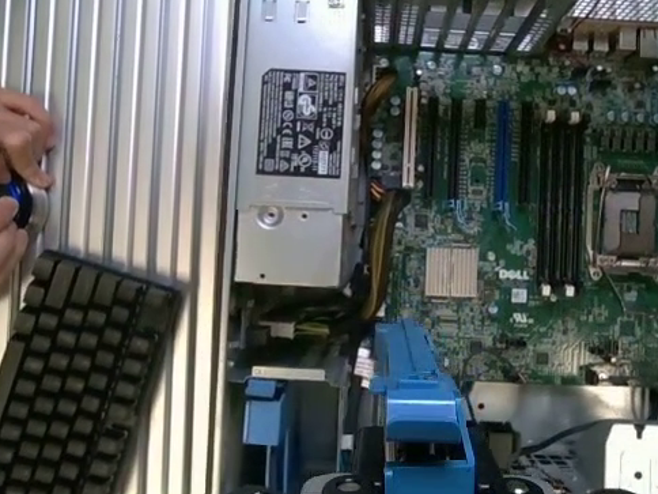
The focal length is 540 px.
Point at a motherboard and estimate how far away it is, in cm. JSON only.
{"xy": [556, 218], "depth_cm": 46.8}
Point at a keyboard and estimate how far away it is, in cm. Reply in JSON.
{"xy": [55, 410], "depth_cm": 44.3}
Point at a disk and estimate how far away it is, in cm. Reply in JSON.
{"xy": [420, 415], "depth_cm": 11.3}
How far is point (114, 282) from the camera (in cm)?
44.7
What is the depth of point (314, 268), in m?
0.32
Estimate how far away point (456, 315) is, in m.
0.46
